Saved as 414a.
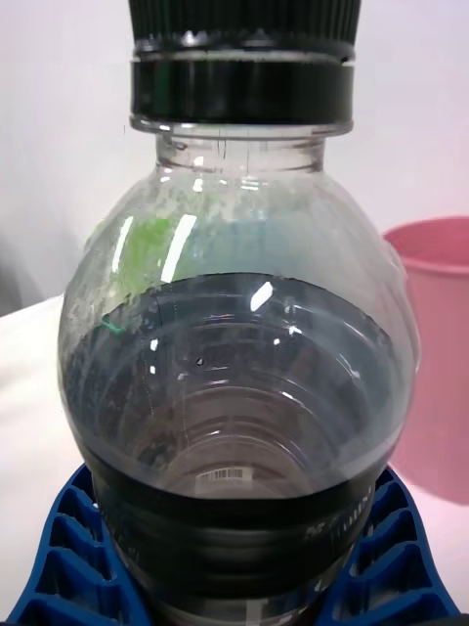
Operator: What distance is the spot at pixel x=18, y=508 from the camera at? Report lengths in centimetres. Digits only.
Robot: 40.8
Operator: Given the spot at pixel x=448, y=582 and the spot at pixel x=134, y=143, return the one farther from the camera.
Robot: spot at pixel x=134, y=143
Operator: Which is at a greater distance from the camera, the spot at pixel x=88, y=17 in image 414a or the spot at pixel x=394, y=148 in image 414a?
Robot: spot at pixel x=88, y=17 in image 414a
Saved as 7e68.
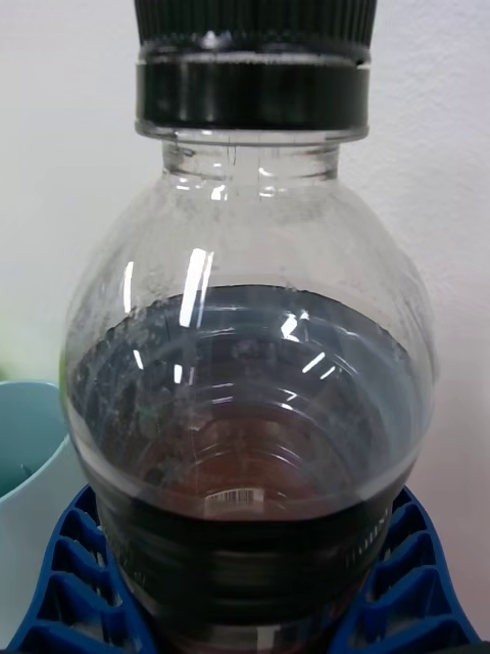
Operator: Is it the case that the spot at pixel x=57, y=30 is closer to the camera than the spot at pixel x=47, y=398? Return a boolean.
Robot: True
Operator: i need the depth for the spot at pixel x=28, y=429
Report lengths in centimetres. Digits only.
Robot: 39.8
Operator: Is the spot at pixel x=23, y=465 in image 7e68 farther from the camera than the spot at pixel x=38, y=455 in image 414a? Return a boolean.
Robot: False
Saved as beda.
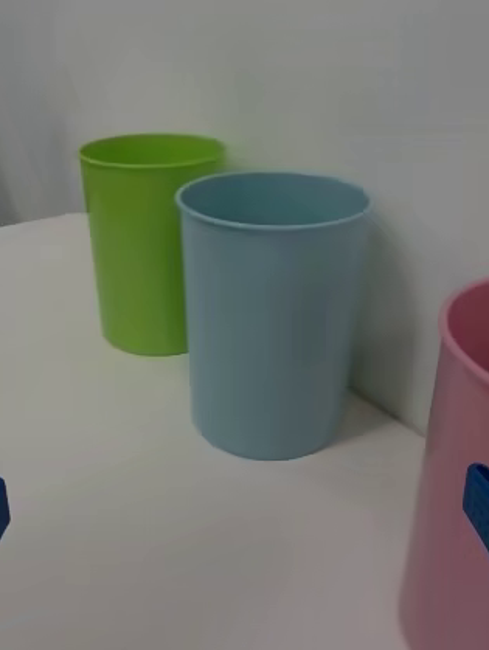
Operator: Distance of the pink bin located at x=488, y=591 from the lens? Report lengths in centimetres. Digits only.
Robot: 31.5
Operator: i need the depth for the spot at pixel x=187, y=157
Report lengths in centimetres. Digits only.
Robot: 73.3
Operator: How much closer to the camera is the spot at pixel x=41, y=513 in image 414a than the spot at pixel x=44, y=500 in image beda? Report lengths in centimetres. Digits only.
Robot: 10.4
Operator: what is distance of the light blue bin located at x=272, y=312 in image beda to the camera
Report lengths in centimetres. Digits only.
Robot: 48.1
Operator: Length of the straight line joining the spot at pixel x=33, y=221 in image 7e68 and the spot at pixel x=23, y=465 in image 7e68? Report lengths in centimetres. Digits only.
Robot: 24.9
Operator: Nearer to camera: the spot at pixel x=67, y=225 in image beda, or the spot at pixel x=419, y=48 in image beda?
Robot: spot at pixel x=419, y=48 in image beda
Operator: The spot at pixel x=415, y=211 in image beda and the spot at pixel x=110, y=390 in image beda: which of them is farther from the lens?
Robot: spot at pixel x=110, y=390 in image beda
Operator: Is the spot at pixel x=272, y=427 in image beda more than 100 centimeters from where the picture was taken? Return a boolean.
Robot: False
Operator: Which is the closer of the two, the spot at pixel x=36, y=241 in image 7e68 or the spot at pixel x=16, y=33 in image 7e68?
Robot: spot at pixel x=16, y=33 in image 7e68
